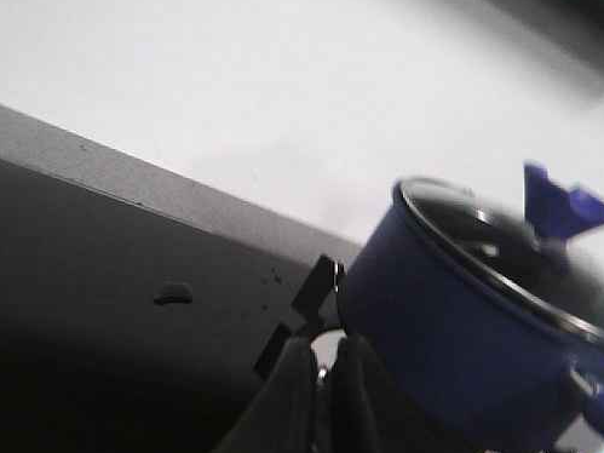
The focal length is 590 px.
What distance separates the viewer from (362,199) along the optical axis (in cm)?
61.6

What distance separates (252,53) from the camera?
0.52 m

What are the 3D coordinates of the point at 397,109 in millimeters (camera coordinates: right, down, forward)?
(93, -114, 575)

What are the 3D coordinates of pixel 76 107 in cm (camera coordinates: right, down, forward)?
(-19.2, -10.2, 52.0)

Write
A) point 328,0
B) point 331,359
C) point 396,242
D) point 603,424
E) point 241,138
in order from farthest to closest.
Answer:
point 241,138
point 328,0
point 331,359
point 396,242
point 603,424

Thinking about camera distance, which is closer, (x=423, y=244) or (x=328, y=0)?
(x=423, y=244)

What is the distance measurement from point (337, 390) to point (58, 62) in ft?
1.58

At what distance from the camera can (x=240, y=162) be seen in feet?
1.88

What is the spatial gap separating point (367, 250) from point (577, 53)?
37.4cm

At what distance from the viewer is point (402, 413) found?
0.08 m

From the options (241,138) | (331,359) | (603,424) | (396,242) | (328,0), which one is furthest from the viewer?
(241,138)

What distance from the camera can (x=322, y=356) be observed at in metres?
0.42

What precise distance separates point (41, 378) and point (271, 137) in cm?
32.0

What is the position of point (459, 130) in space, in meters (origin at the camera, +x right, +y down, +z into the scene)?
(0.160, -0.098, 0.598)

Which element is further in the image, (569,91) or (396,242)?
(569,91)

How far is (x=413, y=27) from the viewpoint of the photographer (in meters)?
0.54

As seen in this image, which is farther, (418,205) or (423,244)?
(418,205)

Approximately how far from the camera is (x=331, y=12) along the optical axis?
1.703 feet

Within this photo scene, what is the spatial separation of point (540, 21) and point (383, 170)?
20.4 cm

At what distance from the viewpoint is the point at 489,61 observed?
56.7 centimetres

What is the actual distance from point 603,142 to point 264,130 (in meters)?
0.37

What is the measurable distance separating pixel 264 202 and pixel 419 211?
11.77 inches

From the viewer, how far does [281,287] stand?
0.49 meters
